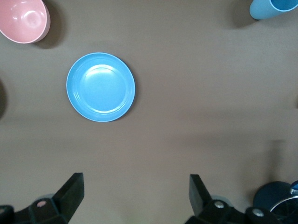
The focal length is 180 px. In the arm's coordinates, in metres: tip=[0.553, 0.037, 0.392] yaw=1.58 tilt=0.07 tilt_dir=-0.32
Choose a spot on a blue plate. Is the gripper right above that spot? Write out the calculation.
Blue plate: pixel (100, 87)
Where the gripper would land: (148, 108)
Offset right in the picture ≈ -0.140 m
Offset up in the picture ≈ 0.066 m
Picture right, in the arm's axes = (cos(yaw), sin(yaw)) = (cos(1.58), sin(1.58)) = (-0.009, 1.000)
Picture up, in the arm's axes = (-sin(yaw), cos(yaw)) = (-1.000, -0.009)
Move = offset right × picture right + offset up × picture up = -0.140 × (-0.009, 1.000) + 0.066 × (-1.000, -0.009) = (-0.065, -0.141) m
Goal = tip + move = (0.553, 0.037) + (-0.065, -0.141) = (0.488, -0.104) m
Distance to move = √((-0.065)² + (-0.141)²) = 0.155 m
Lined up (within 0.02 m)? 0.155 ≥ 0.02, so no
